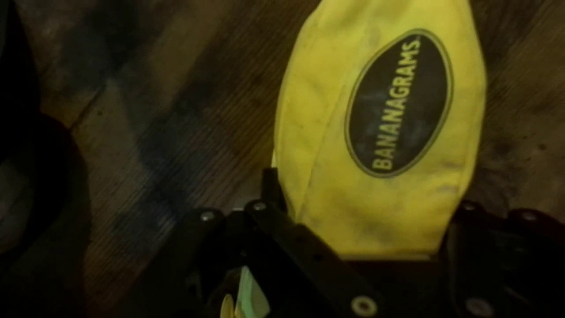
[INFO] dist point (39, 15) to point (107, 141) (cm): 6.1
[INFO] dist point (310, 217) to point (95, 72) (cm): 12.0
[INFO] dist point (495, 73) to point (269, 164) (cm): 12.0
